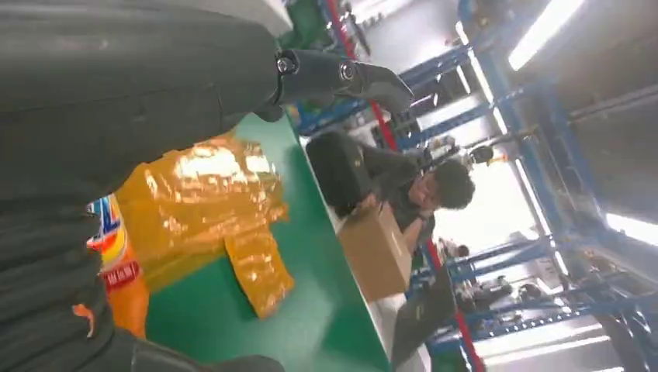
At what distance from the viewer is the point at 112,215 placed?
0.230 meters

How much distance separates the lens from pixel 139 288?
225 mm

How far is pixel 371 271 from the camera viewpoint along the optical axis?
872 millimetres

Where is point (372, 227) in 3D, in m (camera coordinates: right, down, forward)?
(0.102, 0.103, 0.868)

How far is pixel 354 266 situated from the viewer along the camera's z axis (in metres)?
0.876

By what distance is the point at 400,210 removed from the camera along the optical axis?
4.693 feet

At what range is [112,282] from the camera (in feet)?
0.698

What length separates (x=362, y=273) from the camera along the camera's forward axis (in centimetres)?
87.5

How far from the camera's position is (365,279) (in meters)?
0.874

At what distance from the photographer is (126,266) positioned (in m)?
0.223
